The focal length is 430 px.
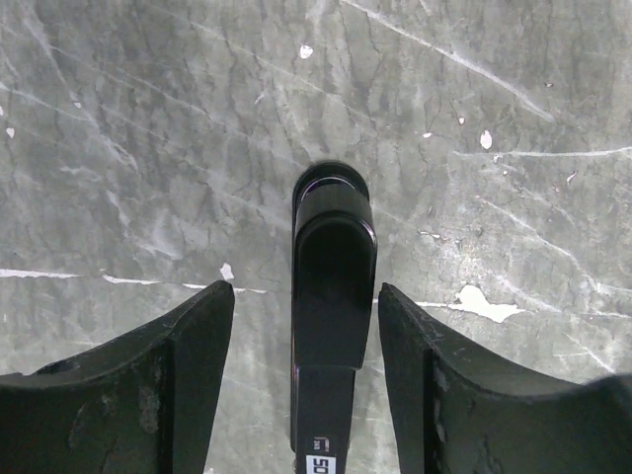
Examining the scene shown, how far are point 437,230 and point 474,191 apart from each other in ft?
0.085

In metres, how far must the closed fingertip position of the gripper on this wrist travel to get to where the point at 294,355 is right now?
0.027

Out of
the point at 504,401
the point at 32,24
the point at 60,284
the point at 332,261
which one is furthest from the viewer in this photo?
the point at 60,284

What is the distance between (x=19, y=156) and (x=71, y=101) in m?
0.038

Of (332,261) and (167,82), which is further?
(167,82)

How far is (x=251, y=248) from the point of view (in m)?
0.213

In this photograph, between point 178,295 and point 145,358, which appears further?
point 178,295

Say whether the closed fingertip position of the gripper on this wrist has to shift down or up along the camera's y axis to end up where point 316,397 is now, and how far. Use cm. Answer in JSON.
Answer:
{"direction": "down", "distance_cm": 4.6}

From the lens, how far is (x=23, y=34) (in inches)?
7.71

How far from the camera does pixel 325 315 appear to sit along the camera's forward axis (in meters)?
0.148

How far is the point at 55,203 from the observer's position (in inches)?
8.27

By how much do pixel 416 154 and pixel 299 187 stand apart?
5.8cm

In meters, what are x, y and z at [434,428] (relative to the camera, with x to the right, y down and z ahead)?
(0.021, 0.034, 0.075)

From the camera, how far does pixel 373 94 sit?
0.200 metres

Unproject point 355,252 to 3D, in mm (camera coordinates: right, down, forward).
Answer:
(13, 5, 137)

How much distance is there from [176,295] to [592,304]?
21.5 cm

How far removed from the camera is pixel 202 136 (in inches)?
8.03

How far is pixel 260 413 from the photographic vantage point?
0.230 meters

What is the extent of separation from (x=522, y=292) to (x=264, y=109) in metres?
0.159

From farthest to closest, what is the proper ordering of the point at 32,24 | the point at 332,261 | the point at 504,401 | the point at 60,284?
1. the point at 60,284
2. the point at 32,24
3. the point at 332,261
4. the point at 504,401

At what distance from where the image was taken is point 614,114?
201mm

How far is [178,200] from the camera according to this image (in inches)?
8.25

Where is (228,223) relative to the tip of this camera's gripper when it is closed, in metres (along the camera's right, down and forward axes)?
(-0.039, -0.025, 0.062)

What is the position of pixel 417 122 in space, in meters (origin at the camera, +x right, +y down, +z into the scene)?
(0.048, -0.054, 0.202)

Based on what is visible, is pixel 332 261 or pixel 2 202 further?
pixel 2 202

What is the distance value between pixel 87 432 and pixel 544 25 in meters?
0.230

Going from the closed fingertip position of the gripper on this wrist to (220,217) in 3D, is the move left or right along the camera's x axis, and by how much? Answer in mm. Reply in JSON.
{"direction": "left", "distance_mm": 43}
